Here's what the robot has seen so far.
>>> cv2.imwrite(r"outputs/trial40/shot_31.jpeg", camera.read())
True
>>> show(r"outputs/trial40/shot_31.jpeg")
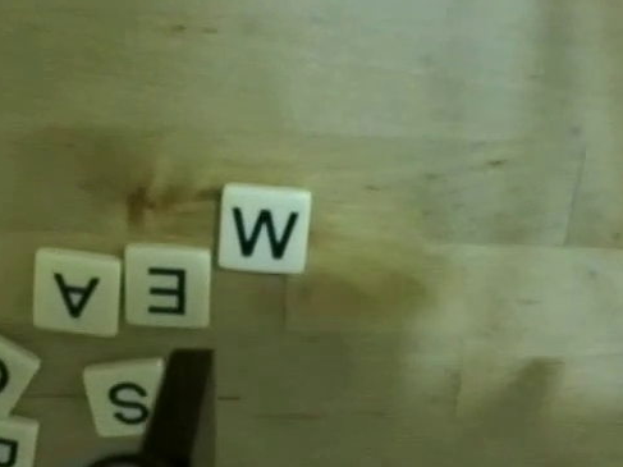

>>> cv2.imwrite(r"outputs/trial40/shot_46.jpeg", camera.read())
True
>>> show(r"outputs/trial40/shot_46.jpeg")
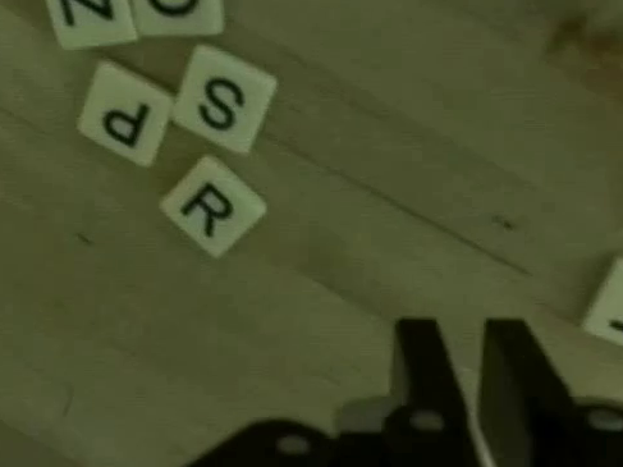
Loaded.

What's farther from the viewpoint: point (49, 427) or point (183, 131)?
point (49, 427)

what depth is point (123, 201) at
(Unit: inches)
8.8 inches

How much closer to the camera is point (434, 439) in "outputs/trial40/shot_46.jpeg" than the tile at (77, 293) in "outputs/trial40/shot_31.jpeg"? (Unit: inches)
3.3 inches

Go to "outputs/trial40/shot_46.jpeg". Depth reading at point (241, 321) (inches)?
9.1 inches

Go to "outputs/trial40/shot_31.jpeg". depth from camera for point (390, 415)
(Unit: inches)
8.8 inches

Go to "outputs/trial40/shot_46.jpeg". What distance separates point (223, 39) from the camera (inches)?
7.8 inches

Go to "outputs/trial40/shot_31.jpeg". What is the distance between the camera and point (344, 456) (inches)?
9.0 inches

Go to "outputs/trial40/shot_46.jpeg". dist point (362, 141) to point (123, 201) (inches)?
2.4 inches

